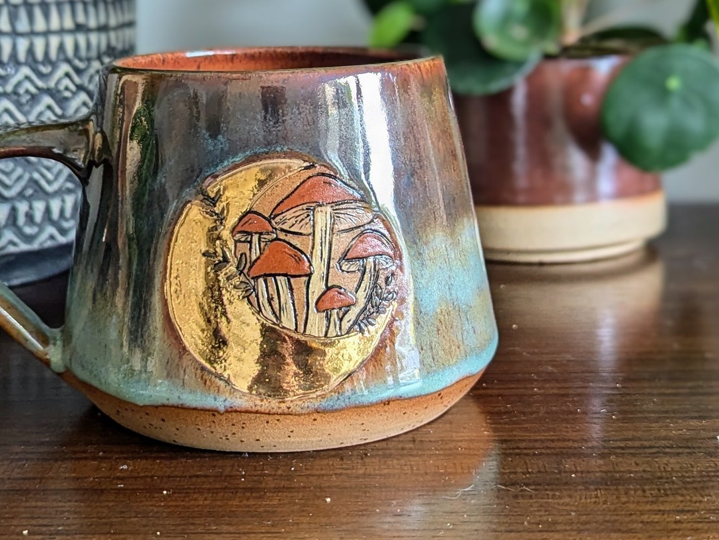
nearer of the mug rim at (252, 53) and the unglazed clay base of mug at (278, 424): The unglazed clay base of mug.
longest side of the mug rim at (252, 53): 9 centimeters.
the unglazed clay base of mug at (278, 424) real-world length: 9 centimeters.
